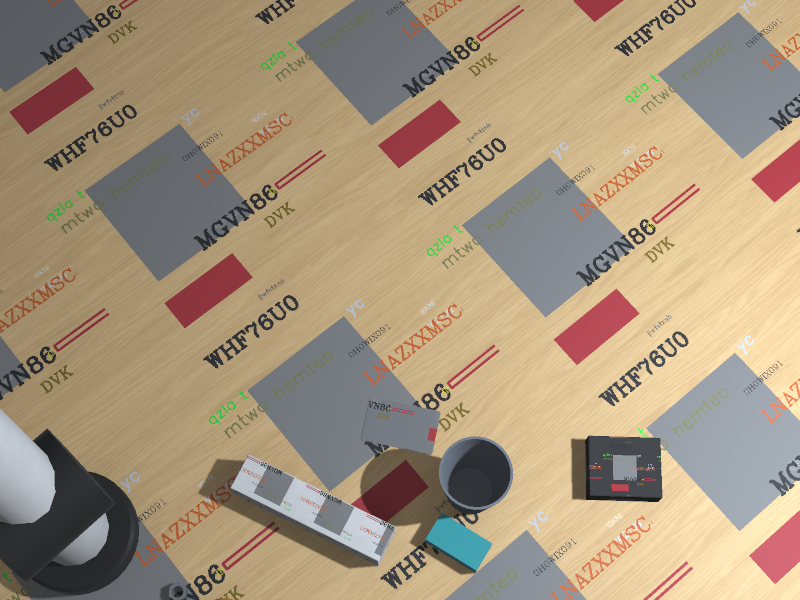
What is the distance between the camera and the spot at pixel (484, 454), in m? Tell me briefly.
=> About 1.48 metres from the camera.
What is the direct line distance between the block near (458, 542) and the box near (313, 509), in m? Tell me briefly.
=> ~0.17 metres
Tell me the distance between the camera and the box near (313, 509). Measure in m. Answer in a sentence.
=> The camera is 1.47 metres from the box near (313, 509).
What's the distance between the cup near (475, 474) and the card near (401, 425), in m? Tell me briefly.
=> Roughly 0.11 metres.
distance from camera to the block near (458, 542), in m? Answer in a sentence.
=> The depth is 1.48 metres.
